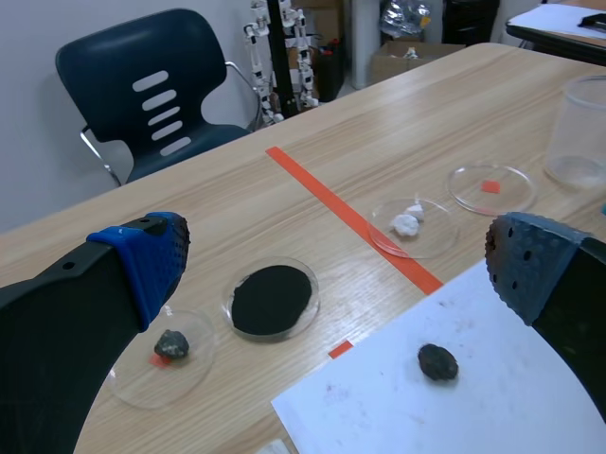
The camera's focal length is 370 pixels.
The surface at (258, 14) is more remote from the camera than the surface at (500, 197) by 131cm.
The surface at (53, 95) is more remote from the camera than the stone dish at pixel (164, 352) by 89cm.
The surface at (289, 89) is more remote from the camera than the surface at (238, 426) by 182cm.
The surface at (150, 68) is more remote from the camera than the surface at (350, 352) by 78cm.
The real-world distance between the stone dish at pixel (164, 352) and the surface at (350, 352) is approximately 15cm.
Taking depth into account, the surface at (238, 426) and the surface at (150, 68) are 110cm apart.
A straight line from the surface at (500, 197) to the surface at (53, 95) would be 136cm long.
